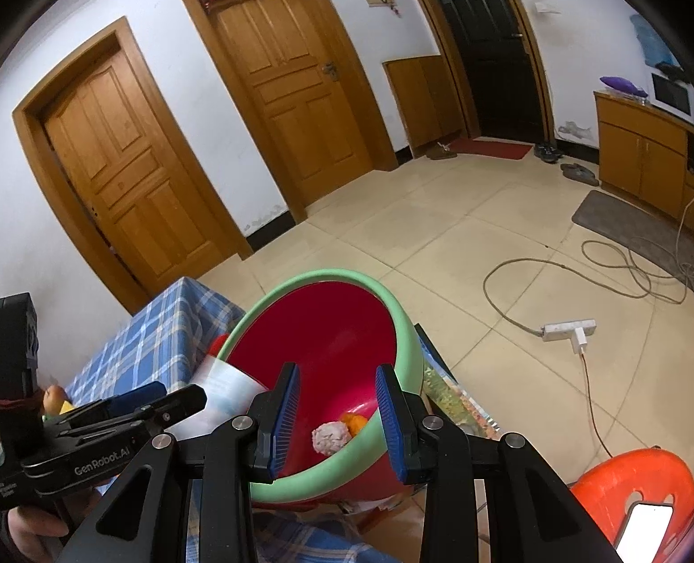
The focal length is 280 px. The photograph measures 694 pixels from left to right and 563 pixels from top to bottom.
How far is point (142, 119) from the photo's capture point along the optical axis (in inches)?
46.99

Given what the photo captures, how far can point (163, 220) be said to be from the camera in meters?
1.590

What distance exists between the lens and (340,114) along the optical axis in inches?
75.46

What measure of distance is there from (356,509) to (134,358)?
1.300ft

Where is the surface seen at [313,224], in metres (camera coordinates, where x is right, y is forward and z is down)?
(-0.222, 1.801, -0.379)

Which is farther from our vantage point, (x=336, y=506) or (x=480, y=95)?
(x=480, y=95)

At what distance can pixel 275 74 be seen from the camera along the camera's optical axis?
1524 mm

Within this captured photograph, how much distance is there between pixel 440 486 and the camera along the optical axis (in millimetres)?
51

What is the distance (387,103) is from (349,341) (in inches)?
83.75

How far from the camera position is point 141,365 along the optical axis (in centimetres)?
29.0

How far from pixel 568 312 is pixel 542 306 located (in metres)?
0.099

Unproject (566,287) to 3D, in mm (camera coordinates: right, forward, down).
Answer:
(760, 735, 8)

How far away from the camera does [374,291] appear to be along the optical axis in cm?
25.4

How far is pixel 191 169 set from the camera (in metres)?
1.390

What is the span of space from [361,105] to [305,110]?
0.435 m

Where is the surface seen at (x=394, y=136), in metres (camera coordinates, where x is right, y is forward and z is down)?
(0.389, 2.008, -1.184)

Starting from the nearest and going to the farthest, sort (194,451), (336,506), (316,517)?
1. (194,451)
2. (316,517)
3. (336,506)

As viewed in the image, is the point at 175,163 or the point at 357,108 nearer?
the point at 175,163

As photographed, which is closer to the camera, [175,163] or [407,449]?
[407,449]

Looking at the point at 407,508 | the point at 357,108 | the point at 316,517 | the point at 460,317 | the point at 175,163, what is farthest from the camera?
the point at 357,108

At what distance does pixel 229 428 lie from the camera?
0.070 m

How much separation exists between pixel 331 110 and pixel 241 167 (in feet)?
2.894

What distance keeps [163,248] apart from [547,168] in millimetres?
2746
